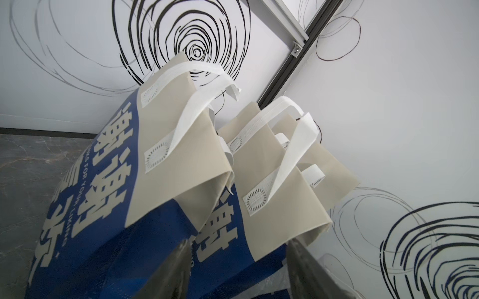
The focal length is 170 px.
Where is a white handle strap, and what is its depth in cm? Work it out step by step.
Pixel: (283, 102)
Endpoints: (232, 139), (296, 103)
Size in pixels = √((296 − 232)² + (139 − 103)²) = 73 px
True size ≈ 10.3 cm
Depth = focal length × true size / size in pixels = 170 × 10.3 / 73 = 24.0 cm
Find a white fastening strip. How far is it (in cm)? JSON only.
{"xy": [313, 175], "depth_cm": 29.9}
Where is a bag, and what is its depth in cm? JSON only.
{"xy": [115, 225], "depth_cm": 12.2}
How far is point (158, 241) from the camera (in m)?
0.18
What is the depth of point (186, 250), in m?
0.09
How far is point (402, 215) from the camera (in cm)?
40.0
